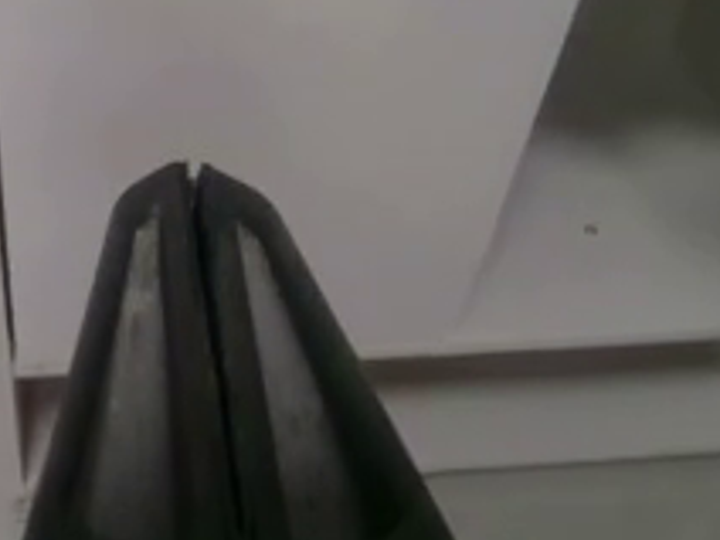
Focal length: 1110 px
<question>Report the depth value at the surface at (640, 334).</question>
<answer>607 millimeters</answer>
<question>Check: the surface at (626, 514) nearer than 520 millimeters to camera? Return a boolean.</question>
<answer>false</answer>
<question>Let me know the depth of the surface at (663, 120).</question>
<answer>697 millimeters</answer>
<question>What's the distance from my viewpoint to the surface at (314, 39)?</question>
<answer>409 millimeters</answer>
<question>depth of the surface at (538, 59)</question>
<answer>445 millimeters</answer>
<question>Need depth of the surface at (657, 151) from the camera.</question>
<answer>682 millimeters</answer>
